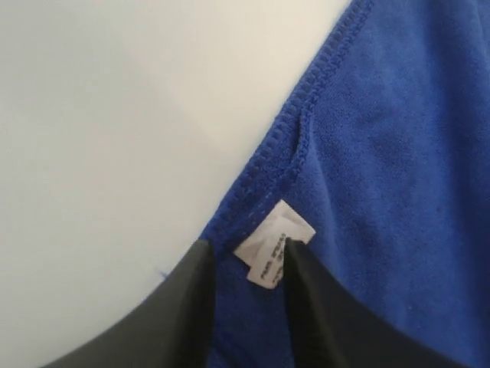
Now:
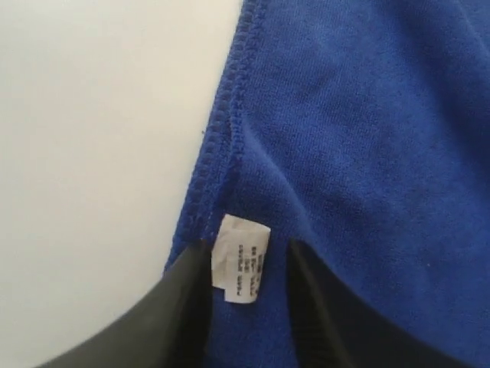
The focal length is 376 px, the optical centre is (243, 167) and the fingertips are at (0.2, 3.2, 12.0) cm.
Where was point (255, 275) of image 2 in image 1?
[282, 266]
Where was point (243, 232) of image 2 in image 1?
[290, 223]
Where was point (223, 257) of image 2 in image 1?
[263, 237]
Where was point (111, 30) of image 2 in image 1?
out of view
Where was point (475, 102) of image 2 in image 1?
[483, 186]
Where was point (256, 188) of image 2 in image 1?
[304, 186]
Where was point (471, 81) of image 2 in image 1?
[487, 167]
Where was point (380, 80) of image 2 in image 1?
[418, 136]
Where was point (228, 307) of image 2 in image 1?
[248, 285]
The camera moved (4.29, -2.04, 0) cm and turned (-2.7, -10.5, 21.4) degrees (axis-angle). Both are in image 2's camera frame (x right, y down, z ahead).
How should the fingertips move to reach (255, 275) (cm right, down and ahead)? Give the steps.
In image 1: (282, 266)
Lens distortion: small
Without the rotation = (282, 266) rotated by (2.7, 10.5, -21.4) degrees = (383, 217)
Parallax in x = 383 − 255 = 128 px
Pixels from centre = 383 − 243 = 140 px
Depth = (focal length × move right − pixels from centre × move ahead) ÷ parallax = (376 × 4.29 − 140 × 0) ÷ 128 = (1613.04 − 0) ÷ 128 = 1613.04 ÷ 128 = 12.6 cm
Right of the camera = (x − centre x) × depth ÷ focal length = (255 − 243) × 12.6 ÷ 376 = 0.4 cm
Down from the camera = (y − centre y) × depth ÷ focal length = (275 − 167) × 12.6 ÷ 376 = 3.6 cm
From the fingertips = (right, down, depth) − fingertips = (0.4, 3.6, 12.6) − (0.2, 3.2, 12.0) = (0.2, 0.4, 0.6) cm
If I closed now, would that point be between the fingertips? yes
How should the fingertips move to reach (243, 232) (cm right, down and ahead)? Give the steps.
In image 1: (290, 223)
Lens distortion: small
Without the rotation = (290, 223) rotated by (2.7, 10.5, -21.4) degrees = (375, 173)
Parallax in x = 375 − 243 = 132 px
Pixels from centre = 375 − 243 = 132 px
Depth = (focal length × move right − pixels from centre × move ahead) ÷ parallax = (376 × 4.29 − 132 × 0) ÷ 132 = (1613.04 − 0) ÷ 132 = 1613.04 ÷ 132 = 12.2 cm
Right of the camera = (x − centre x) × depth ÷ focal length = (243 − 243) × 12.2 ÷ 376 = 0.0 cm
Down from the camera = (y − centre y) × depth ÷ focal length = (232 − 167) × 12.2 ÷ 376 = 2.1 cm
From the fingertips = (right, down, depth) − fingertips = (0.0, 2.1, 12.2) − (0.2, 3.2, 12.0) = (-0.2, -1.1, 0.2) cm
If I closed now, would that point be between the fingertips? maybe
